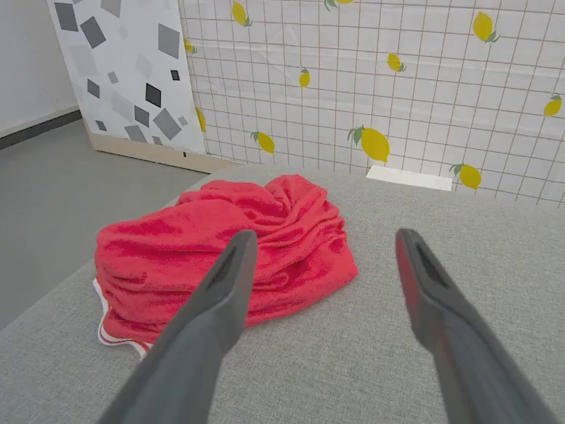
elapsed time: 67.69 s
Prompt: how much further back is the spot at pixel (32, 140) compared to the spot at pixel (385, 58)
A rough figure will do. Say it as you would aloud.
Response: Thirty-three inches

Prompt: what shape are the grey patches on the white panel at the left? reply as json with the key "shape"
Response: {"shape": "square"}

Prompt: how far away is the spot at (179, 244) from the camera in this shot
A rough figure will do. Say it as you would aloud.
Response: Ten inches

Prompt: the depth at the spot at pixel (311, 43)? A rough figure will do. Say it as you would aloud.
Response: Thirty-six inches

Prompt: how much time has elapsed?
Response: 67.69 s

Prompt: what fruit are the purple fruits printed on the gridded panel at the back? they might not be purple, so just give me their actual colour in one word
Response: yellow

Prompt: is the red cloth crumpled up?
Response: yes, it's crumpled

